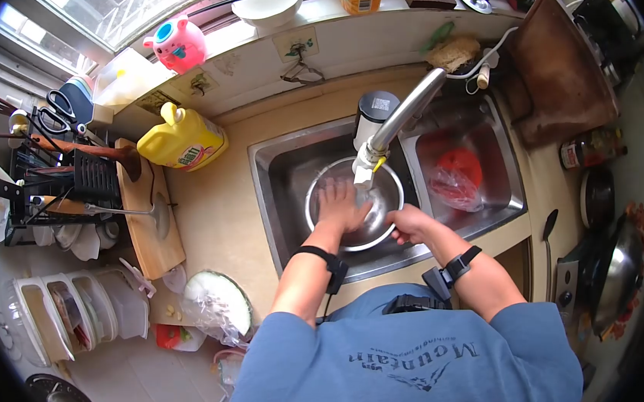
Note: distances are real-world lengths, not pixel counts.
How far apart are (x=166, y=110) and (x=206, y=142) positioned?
150 millimetres

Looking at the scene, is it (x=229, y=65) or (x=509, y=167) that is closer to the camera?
(x=229, y=65)

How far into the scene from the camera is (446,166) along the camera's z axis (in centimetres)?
62.1

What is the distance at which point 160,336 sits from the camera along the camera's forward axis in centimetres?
66.8

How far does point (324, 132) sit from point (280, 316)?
442 mm

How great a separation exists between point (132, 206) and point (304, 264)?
0.380m

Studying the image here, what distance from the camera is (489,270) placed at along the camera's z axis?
0.304 metres

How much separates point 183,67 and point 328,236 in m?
0.410

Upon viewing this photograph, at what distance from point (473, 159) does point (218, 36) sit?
2.419 feet

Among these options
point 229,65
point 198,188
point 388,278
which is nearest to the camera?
point 229,65

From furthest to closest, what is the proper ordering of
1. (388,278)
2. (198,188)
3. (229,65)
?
(198,188)
(388,278)
(229,65)

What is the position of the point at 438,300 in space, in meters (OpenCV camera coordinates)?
(0.201, 0.178, 0.349)

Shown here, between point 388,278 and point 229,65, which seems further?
point 388,278

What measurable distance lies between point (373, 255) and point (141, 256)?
0.558 metres

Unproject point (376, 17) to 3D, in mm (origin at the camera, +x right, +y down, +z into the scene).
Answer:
(99, -324, 317)

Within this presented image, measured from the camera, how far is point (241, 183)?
569 mm

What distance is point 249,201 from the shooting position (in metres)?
0.569

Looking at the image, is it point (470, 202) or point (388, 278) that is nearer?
point (388, 278)

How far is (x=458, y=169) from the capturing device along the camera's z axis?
0.619m

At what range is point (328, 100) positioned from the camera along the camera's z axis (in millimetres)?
557

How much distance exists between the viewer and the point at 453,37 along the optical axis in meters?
0.358

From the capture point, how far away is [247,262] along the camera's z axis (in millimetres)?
560

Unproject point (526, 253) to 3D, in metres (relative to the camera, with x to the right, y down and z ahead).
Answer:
(0.671, 0.197, 0.543)
